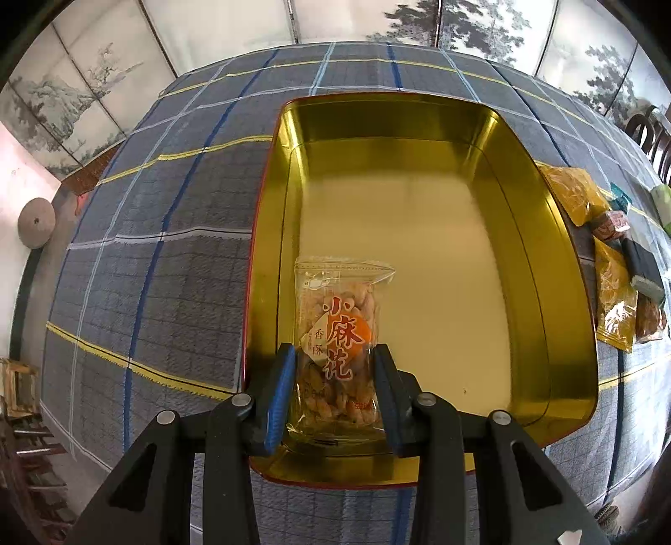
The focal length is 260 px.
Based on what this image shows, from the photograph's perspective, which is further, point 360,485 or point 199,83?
point 199,83

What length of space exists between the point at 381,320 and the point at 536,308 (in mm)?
112

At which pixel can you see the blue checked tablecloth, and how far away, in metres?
(159, 260), 0.175 metres

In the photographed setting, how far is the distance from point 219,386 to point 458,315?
152 mm

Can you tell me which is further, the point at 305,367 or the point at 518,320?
the point at 518,320

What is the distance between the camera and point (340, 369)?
111 millimetres

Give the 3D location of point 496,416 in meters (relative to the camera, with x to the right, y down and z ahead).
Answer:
(0.052, 0.042, 0.064)

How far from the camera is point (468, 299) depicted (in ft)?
0.478

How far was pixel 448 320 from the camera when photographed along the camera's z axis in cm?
14.3

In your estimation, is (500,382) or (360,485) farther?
(500,382)

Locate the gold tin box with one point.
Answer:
(562, 268)

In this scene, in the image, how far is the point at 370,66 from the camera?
265 mm

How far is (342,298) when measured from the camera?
0.401 ft

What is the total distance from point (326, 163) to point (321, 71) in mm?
210

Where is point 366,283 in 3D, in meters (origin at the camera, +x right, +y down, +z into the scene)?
(0.016, -0.001, 0.126)

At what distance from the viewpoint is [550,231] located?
11.4cm

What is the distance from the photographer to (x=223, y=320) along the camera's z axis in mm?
153

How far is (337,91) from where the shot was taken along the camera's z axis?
23.9 cm

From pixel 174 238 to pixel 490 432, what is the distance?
233mm
